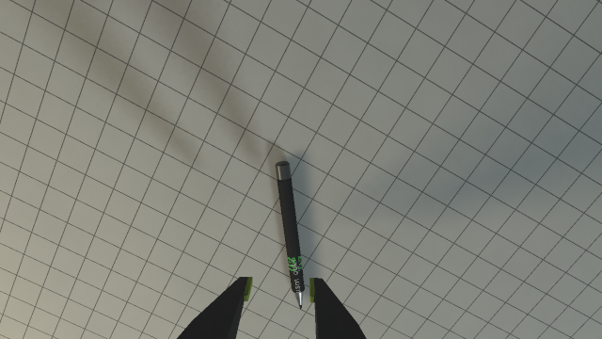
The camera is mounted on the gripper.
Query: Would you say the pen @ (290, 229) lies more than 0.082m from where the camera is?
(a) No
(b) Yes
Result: b
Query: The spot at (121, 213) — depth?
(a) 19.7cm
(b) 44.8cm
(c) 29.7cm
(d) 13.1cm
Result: a
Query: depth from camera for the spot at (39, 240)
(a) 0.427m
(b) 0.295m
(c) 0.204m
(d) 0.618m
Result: c
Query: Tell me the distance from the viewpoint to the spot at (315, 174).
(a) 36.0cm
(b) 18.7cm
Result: b
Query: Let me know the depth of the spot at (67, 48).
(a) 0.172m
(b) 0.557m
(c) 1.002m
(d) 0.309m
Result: a
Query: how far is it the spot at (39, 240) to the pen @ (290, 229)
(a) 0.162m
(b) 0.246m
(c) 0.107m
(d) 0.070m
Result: a
